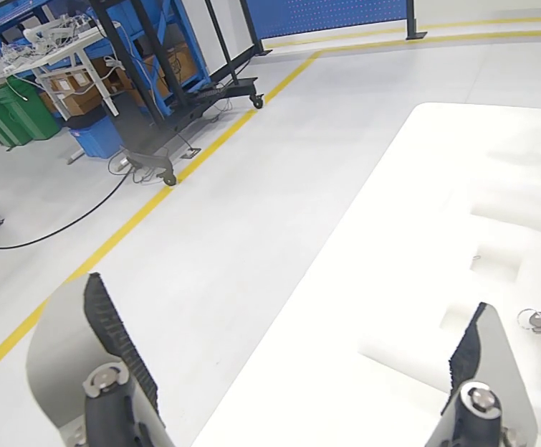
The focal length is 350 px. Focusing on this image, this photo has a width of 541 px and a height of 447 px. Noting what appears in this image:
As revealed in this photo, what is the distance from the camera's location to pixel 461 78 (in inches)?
84.70

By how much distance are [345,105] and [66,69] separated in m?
1.88

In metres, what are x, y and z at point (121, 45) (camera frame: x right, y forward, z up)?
(-0.841, 2.151, 0.997)

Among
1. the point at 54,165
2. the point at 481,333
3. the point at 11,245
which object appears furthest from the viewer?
the point at 54,165

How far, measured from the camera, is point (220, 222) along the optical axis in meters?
1.68

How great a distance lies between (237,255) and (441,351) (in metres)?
1.20

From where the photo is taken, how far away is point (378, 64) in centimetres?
266.6

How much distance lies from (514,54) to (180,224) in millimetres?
2328

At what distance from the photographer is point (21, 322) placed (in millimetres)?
1517

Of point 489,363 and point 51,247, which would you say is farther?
point 51,247

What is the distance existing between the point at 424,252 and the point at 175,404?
929 millimetres

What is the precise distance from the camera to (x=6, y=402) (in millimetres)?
1181

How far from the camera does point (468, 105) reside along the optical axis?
69.8 centimetres

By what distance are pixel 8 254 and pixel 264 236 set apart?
63.09 inches

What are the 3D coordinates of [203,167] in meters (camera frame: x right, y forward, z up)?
(-0.403, 2.181, 0.329)

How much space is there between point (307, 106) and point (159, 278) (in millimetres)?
1580

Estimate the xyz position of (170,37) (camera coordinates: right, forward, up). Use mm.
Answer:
(-761, 2923, 1414)

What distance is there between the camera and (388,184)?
57.3 centimetres

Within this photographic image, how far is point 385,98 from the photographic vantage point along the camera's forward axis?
2212 mm

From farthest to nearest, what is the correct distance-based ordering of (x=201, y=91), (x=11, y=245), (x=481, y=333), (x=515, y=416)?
(x=201, y=91)
(x=11, y=245)
(x=481, y=333)
(x=515, y=416)

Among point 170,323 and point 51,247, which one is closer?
point 170,323

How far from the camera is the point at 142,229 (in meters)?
1.84
